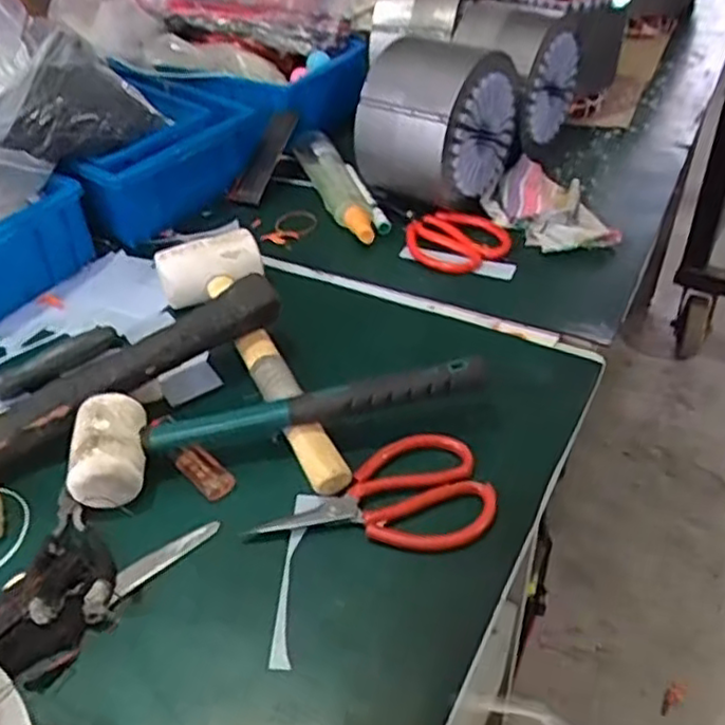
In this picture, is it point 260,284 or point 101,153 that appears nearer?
point 260,284

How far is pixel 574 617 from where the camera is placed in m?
1.20

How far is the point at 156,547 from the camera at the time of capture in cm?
46.4

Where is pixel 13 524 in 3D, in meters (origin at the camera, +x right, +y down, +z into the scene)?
(-0.232, 0.108, 0.484)

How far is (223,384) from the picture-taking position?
1.877 ft

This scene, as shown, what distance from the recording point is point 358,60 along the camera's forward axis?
804 millimetres

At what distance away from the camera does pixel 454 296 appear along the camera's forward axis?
0.65m

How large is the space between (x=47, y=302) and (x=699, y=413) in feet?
4.66

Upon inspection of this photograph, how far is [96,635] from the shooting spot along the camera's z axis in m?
0.42

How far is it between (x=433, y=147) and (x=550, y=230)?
0.14 m

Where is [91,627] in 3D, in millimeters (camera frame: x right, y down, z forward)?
(-156, 152, 418)

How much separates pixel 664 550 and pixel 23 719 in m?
1.27

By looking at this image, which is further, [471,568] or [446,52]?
[446,52]

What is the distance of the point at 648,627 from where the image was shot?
1190 mm

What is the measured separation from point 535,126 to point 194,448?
1.716 feet

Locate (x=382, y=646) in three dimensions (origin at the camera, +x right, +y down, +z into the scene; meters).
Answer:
(0.011, 0.159, 0.407)

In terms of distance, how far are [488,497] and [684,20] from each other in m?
1.28

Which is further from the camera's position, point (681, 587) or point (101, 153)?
point (681, 587)

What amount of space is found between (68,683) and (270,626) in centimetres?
11.1

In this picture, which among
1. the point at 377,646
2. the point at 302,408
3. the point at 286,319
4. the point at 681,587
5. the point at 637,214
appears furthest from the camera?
the point at 681,587

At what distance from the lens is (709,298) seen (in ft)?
5.23

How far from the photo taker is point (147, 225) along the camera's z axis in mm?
719

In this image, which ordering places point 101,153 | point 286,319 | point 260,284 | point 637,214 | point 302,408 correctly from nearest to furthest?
point 302,408 < point 260,284 < point 286,319 < point 101,153 < point 637,214
